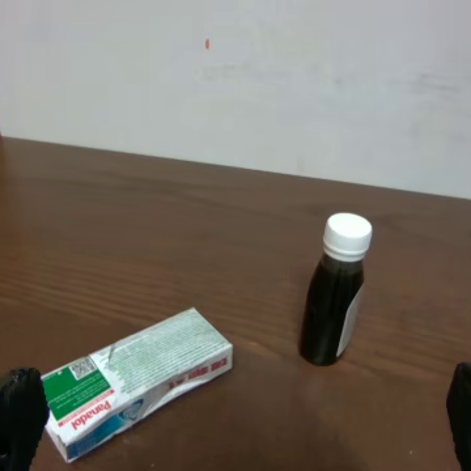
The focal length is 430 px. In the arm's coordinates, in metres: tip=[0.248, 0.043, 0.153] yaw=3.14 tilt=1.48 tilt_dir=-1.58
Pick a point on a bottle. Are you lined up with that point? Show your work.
Bottle: pixel (334, 304)
Going straight down, the gripper lands: below the image
Offset right in the image ≈ 0.075 m
Offset up in the image ≈ 0.161 m
Image right, in the arm's axes = (cos(yaw), sin(yaw)) = (cos(3.14), sin(3.14)) = (-1.000, 0.002)
Image up, in the arm's axes = (-sin(yaw), cos(yaw)) = (-0.002, -1.000)
Move = offset right × image right + offset up × image up = 0.075 × (-1.000, 0.002) + 0.161 × (-0.002, -1.000) = (-0.075, -0.161) m
Target = tip + move = (0.248, 0.043) + (-0.075, -0.161) = (0.173, -0.118) m
Length of the move = √((-0.075)² + (-0.161)²) = 0.178 m
Lined up (within 0.02 m)? 0.178 ≥ 0.02, so no
